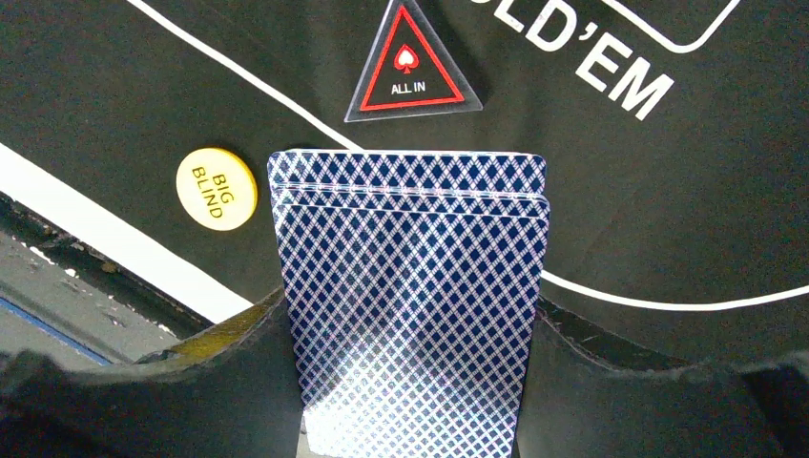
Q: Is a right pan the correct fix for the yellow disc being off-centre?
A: no
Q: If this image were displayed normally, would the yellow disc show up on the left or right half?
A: left
